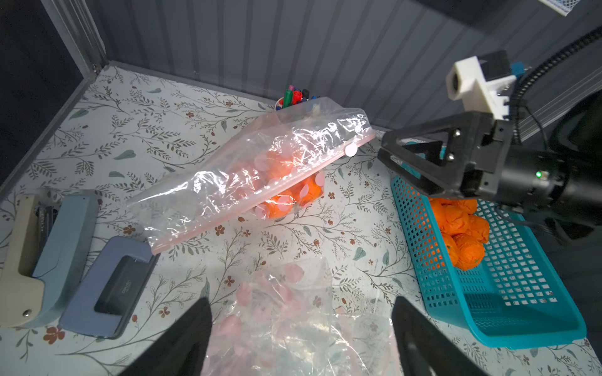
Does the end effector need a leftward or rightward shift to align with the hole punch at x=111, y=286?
Left, no doubt.

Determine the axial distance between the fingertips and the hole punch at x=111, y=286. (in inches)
4.9 inches forward.

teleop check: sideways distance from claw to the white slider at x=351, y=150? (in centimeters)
Close to 5.4 centimeters to the right.

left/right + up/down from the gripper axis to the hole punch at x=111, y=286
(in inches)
It's 9.5 inches to the left and 5.4 inches down in the gripper's frame.

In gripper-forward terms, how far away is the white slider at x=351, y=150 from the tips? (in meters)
It's 0.158 meters.

